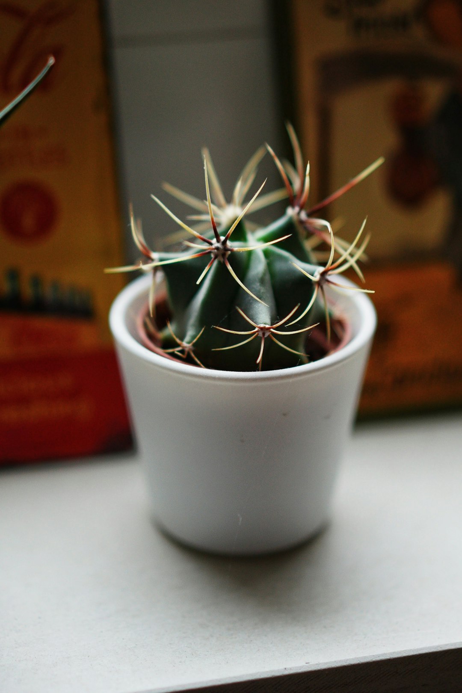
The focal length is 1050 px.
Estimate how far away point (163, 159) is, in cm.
34.7
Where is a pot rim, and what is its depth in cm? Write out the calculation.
Location: (256, 375)
Endpoints: (113, 335), (366, 342)
Apparent size = √((366 − 113)² + (342 − 335)²) = 253 px
Physical size ≈ 6.7 cm
Depth = focal length × physical size / apparent size = 1050 × 6.7 / 253 = 27.8 cm
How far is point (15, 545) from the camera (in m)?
0.30
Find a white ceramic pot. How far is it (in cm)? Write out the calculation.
Location: (240, 436)
Endpoints: (132, 420), (342, 447)
Apparent size = √((342 − 132)² + (447 − 420)²) = 212 px
Physical size ≈ 5.6 cm
Depth = focal length × physical size / apparent size = 1050 × 5.6 / 212 = 27.7 cm
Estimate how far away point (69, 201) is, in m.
0.33
